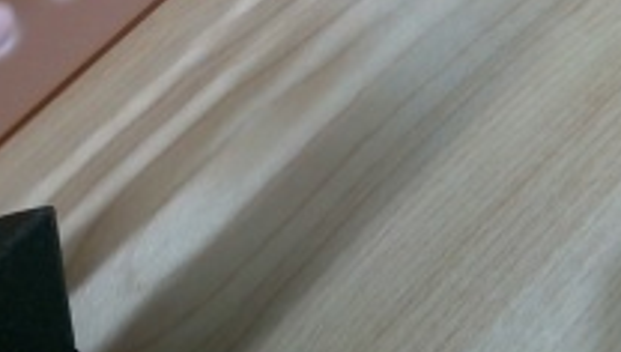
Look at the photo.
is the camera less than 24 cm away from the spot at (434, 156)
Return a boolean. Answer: true
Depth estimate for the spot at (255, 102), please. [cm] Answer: 11.8 cm
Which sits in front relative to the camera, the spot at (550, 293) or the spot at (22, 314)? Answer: the spot at (22, 314)
